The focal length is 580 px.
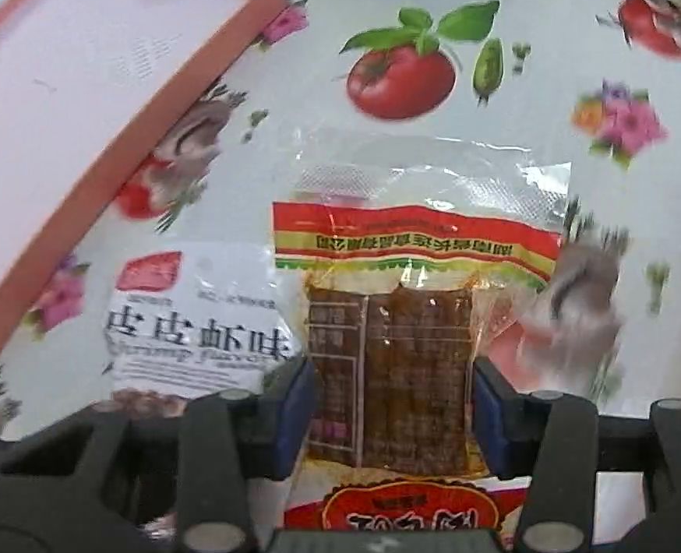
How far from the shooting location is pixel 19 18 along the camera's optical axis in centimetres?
48.5

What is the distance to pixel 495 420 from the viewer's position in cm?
10.2

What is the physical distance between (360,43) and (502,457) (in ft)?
1.06

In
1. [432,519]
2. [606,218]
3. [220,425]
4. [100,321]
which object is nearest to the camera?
[220,425]

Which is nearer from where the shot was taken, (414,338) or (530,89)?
(414,338)

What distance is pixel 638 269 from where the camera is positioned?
259 mm

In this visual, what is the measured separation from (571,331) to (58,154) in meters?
0.36

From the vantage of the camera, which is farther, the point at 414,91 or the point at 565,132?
the point at 414,91

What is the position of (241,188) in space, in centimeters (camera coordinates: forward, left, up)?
(33.2, 5.8, 5.1)

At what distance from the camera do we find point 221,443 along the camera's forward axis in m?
0.08

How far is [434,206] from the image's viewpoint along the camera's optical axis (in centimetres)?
14.6

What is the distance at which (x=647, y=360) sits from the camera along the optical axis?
241mm

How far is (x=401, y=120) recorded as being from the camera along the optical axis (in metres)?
0.33

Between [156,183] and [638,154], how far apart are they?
0.29m

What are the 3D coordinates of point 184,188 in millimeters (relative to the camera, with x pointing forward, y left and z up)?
(342, 96, 52)

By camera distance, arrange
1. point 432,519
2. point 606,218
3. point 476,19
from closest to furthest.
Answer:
1. point 432,519
2. point 606,218
3. point 476,19

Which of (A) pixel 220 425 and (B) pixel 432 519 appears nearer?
(A) pixel 220 425

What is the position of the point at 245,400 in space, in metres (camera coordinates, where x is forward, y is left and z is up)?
(0.101, 0.017, -0.022)

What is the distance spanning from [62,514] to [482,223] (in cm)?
11.8

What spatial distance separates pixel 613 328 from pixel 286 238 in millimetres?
179

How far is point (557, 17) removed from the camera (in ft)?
1.09

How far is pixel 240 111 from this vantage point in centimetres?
35.9

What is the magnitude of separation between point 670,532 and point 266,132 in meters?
0.33
